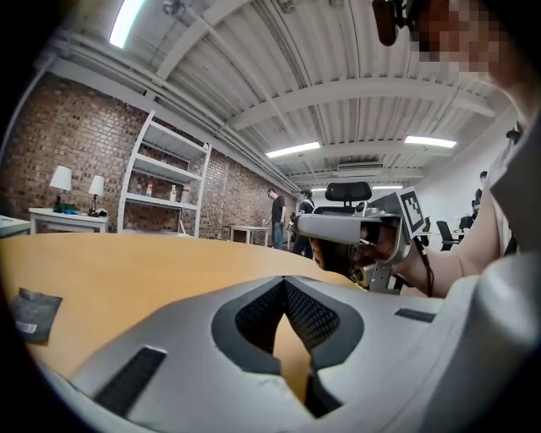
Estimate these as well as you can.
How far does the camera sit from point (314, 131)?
From the lens, point (314, 131) is about 257 centimeters away.
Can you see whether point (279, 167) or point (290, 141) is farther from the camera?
Ranking point (279, 167) and point (290, 141) by depth, the farther comes out as point (279, 167).
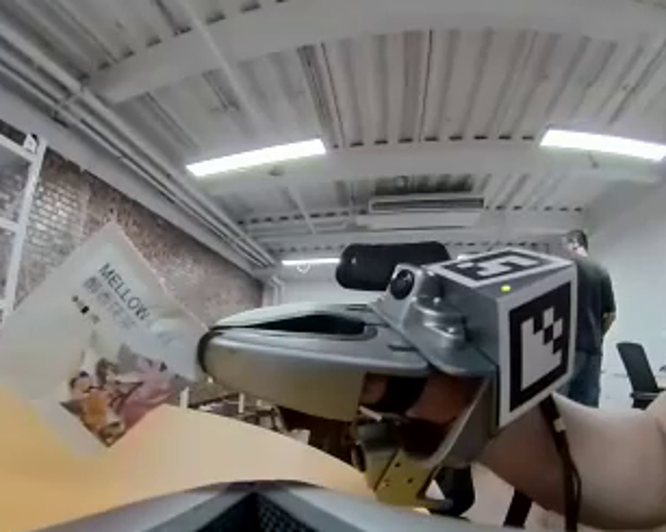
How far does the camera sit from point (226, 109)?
From the lens, point (226, 109) is about 280 centimeters away.
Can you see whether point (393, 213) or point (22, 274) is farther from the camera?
Ranking point (393, 213) and point (22, 274) by depth, the farther comes out as point (393, 213).
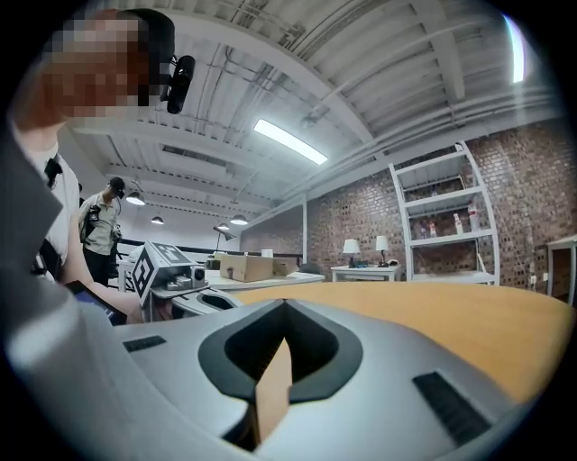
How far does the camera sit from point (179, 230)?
From the lens, point (179, 230) is about 452 centimeters away.
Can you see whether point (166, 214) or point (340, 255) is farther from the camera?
Ranking point (166, 214) and point (340, 255) by depth, the farther comes out as point (166, 214).
